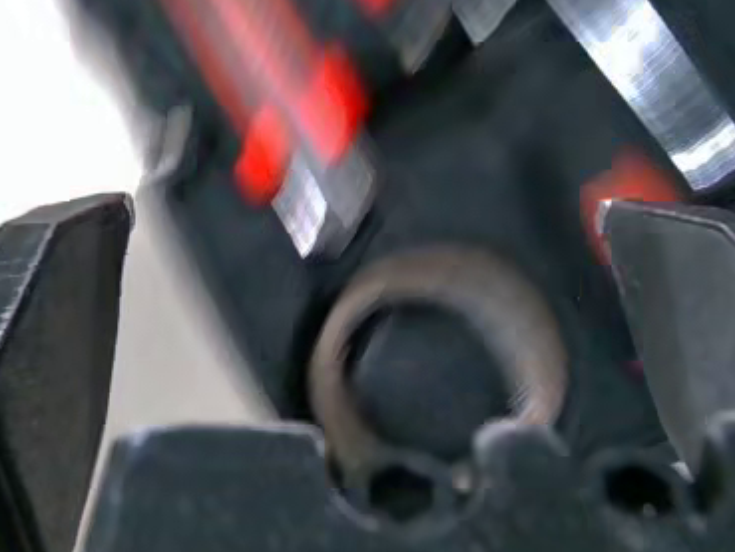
* **greater camera distance (the point at [327, 162], the point at [30, 226]):** the point at [327, 162]
* **distance camera to the point at [234, 92]:** 172mm
* **camera-to-point at [238, 341] distance:** 162mm
